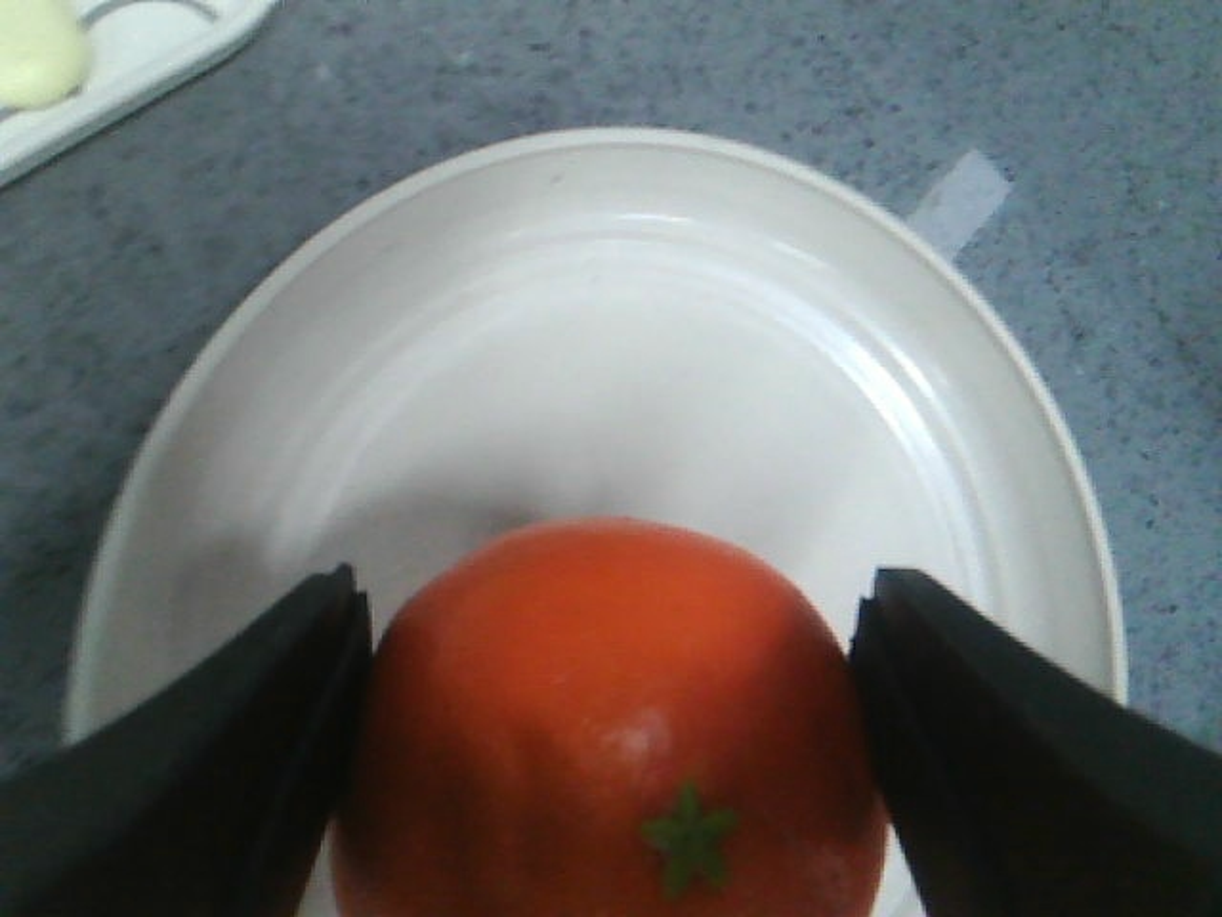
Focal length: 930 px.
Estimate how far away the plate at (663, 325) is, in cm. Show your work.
True size ≈ 18.0 cm
Edges: (147, 440), (1053, 407)
Size in the image = sqrt((1053 - 147)^2 + (440 - 407)^2) = 907 px
Distance = focal length * true size / size in the image = 930 * 18.0 / 907 = 18.5 cm
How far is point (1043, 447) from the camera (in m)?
0.21
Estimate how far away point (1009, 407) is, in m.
0.21
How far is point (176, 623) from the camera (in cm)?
16.2
